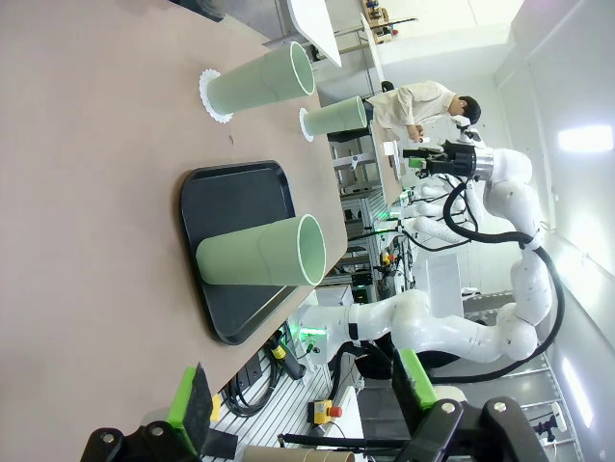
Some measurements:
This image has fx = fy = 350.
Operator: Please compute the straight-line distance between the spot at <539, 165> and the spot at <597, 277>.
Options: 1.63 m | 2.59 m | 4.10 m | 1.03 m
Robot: 1.63 m
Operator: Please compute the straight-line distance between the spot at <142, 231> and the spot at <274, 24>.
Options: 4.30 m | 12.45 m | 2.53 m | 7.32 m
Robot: 2.53 m
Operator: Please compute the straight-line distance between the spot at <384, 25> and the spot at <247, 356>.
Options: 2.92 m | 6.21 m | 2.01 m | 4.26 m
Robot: 4.26 m
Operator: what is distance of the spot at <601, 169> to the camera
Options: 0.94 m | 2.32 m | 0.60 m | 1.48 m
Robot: 2.32 m
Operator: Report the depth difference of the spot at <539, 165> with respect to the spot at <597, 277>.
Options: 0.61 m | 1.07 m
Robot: 1.07 m
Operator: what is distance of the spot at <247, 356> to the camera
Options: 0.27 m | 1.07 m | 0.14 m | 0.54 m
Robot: 0.54 m
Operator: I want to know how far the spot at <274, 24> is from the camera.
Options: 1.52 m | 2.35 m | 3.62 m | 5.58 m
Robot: 2.35 m
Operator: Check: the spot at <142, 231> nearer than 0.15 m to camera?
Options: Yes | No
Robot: No
